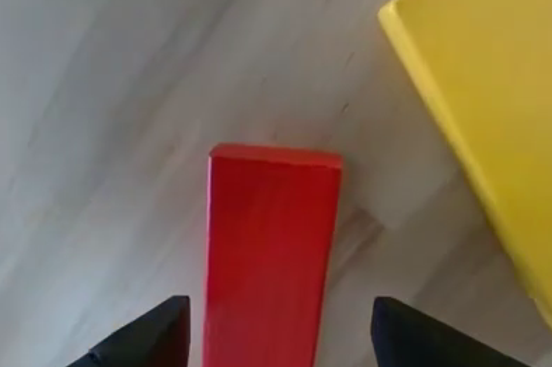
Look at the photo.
> to point at the yellow block at 499,45 how must the gripper move in left right and up down
Reply in plain English.
Slide 4 cm to the right and 6 cm up.
> How far from the camera would you say the red block at 271,182 is? Reply in plain English.
The red block at 271,182 sits about 10 cm away.
> Alignment to the red block at 271,182, two components please: lateral and vertical. Reply in plain English.
You'd go 1 cm to the left and 3 cm up.
